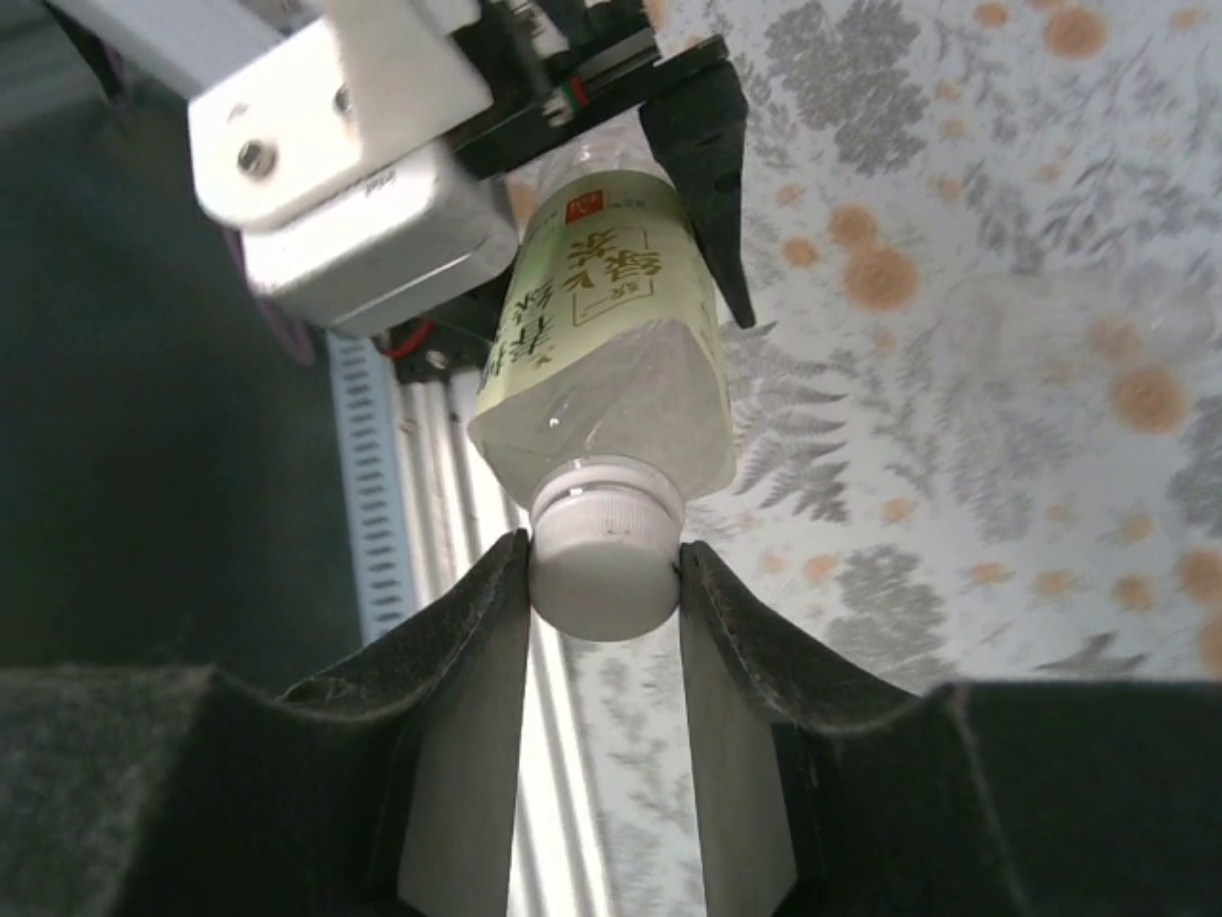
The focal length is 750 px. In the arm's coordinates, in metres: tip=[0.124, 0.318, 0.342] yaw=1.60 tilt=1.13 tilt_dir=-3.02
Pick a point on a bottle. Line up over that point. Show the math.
Bottle: pixel (600, 425)
Going straight down, the gripper lands at: (605, 552)
Error right in the image ≈ -0.005 m
Error up in the image ≈ 0.031 m
Image right, in the arm's axes = (cos(yaw), sin(yaw)) = (cos(1.60), sin(1.60)) = (-0.029, 1.000)
Image up, in the arm's axes = (-sin(yaw), cos(yaw)) = (-1.000, -0.029)
Move = error right × image right + error up × image up = -0.005 × (-0.029, 1.000) + 0.031 × (-1.000, -0.029) = (-0.031, -0.006) m
Target = tip + move = (0.124, 0.318) + (-0.031, -0.006) = (0.093, 0.312) m
Length of the move = √((-0.031)² + (-0.006)²) = 0.032 m
Lined up to begin with (within 0.02 m)? 0.032 ≥ 0.02, so no
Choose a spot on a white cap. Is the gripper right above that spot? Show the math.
White cap: pixel (604, 514)
Going straight down, the gripper lands at: (605, 552)
Error right in the image ≈ 0.001 m
Error up in the image ≈ 0.006 m
Image right, in the arm's axes = (cos(yaw), sin(yaw)) = (cos(1.60), sin(1.60)) = (-0.029, 1.000)
Image up, in the arm's axes = (-sin(yaw), cos(yaw)) = (-1.000, -0.029)
Move = error right × image right + error up × image up = 0.001 × (-0.029, 1.000) + 0.006 × (-1.000, -0.029) = (-0.006, 0.001) m
Target = tip + move = (0.124, 0.318) + (-0.006, 0.001) = (0.118, 0.319) m
Length of the move = √((-0.006)² + 0.001²) = 0.006 m
Lined up (within 0.02 m)? 0.006 < 0.02, so yes
